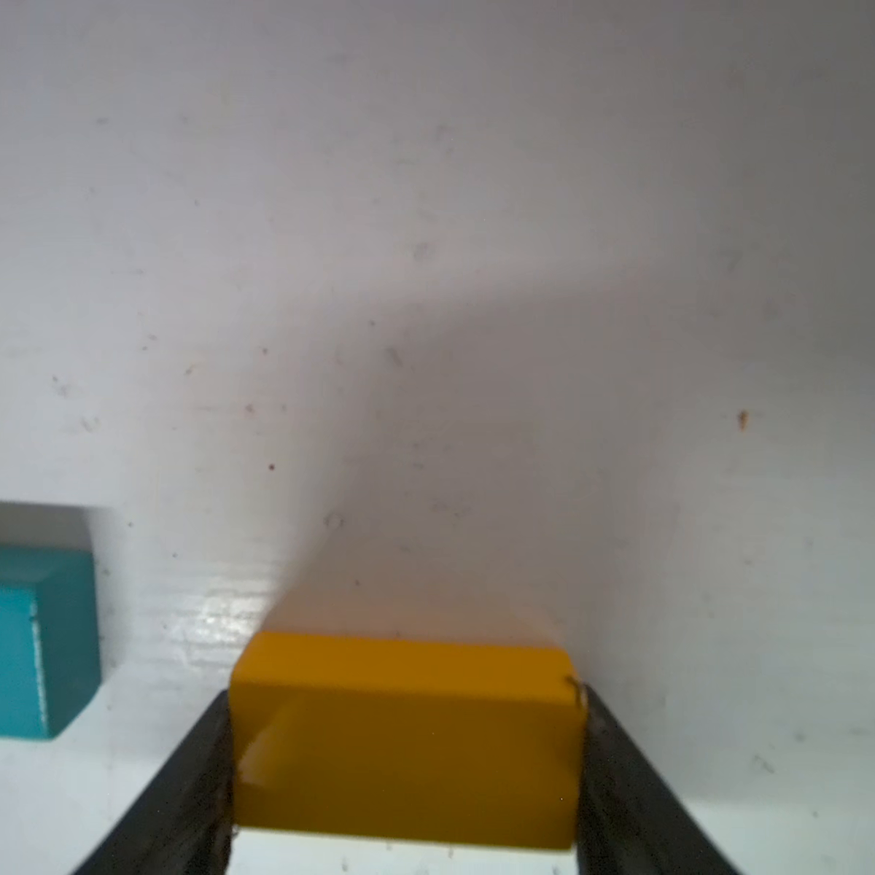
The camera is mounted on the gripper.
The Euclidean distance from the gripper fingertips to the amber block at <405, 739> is 0.016 m.
